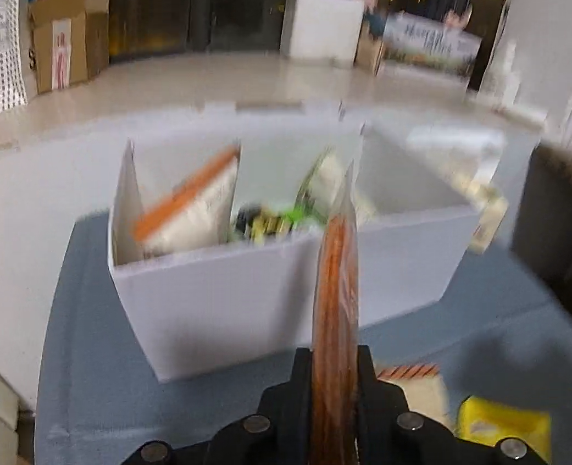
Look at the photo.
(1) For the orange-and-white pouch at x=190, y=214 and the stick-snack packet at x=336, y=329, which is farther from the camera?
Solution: orange-and-white pouch
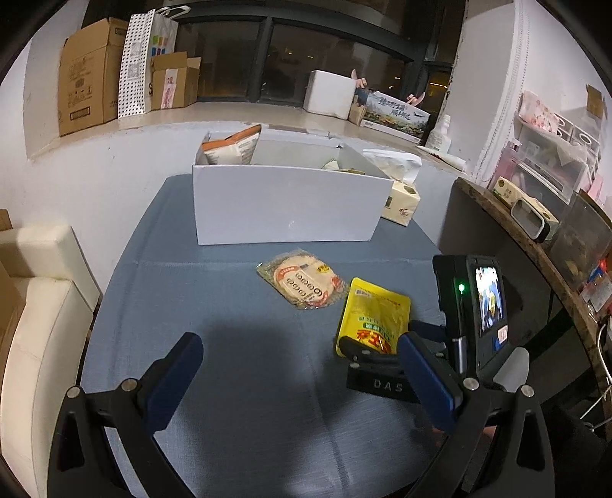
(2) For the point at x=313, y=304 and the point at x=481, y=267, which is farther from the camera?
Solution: point at x=313, y=304
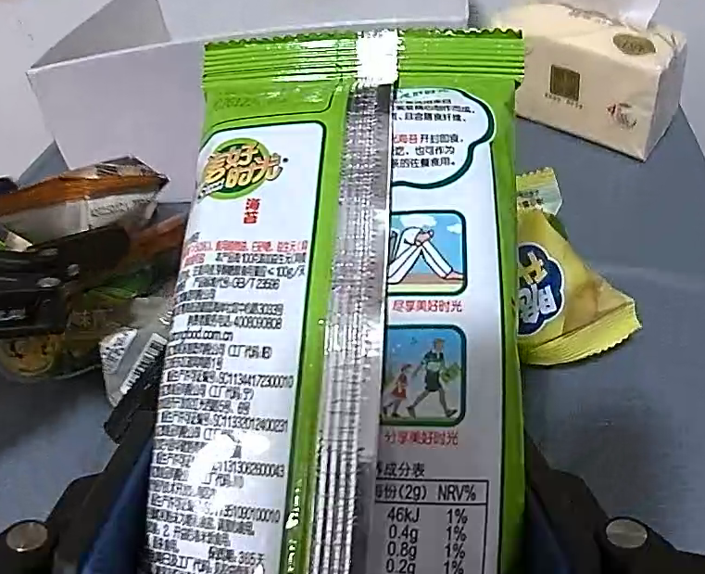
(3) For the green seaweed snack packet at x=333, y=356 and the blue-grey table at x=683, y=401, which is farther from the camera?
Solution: blue-grey table
